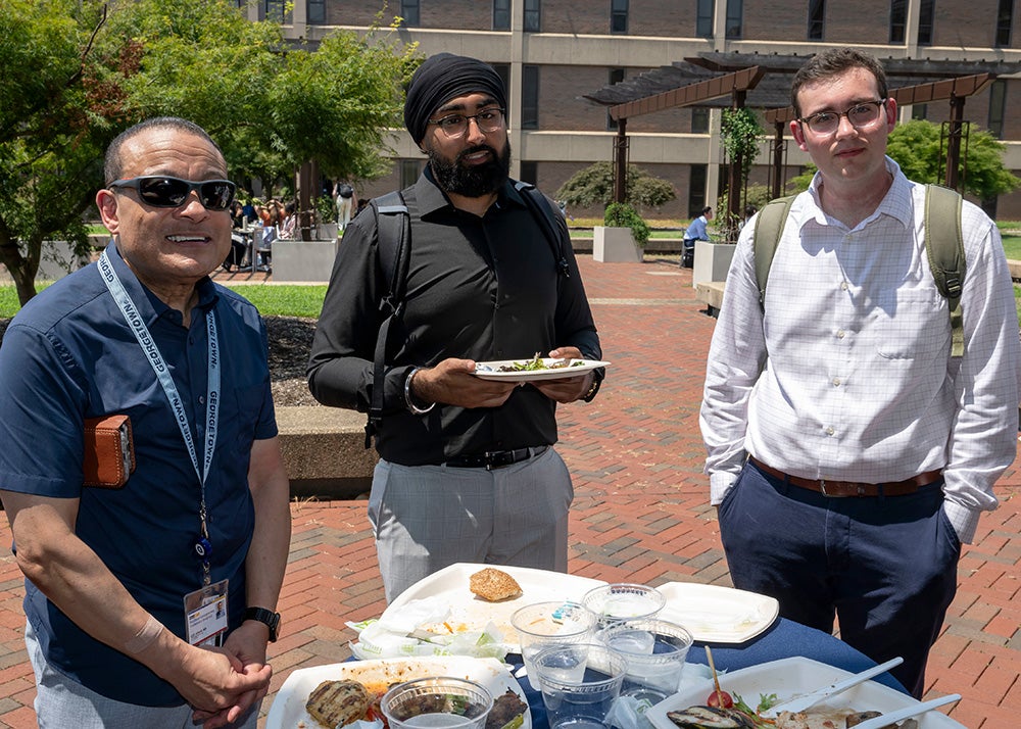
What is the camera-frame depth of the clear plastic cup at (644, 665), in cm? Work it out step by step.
Edges: (600, 639), (692, 639)
Physical span across the line of sight ≈ 18.7 cm
Span in pixels = 692 - 600 = 92 px
Focal length ≈ 930 px
Depth = focal length · physical span / span in pixels = 930 · 18.7 / 92 = 189.0 cm
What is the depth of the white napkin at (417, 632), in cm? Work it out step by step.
Edges: (348, 644), (508, 645)
Physical span across the line of sight ≈ 36.2 cm
Span in pixels = √((508 - 348)² + (645 - 644)²) = 160 px
Depth = focal length · physical span / span in pixels = 930 · 36.2 / 160 = 210.4 cm
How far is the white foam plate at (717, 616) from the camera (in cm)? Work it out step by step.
Edges: (657, 590), (779, 606)
Physical span across the line of sight ≈ 30.0 cm
Span in pixels = √((779 - 657)² + (606 - 590)²) = 123 px
Depth = focal length · physical span / span in pixels = 930 · 30.0 / 123 = 226.8 cm
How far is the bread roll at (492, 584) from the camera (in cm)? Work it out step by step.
Edges: (469, 587), (521, 587)
Physical span across the line of sight ≈ 13.1 cm
Span in pixels = 521 - 469 = 52 px
Depth = focal length · physical span / span in pixels = 930 · 13.1 / 52 = 234.3 cm
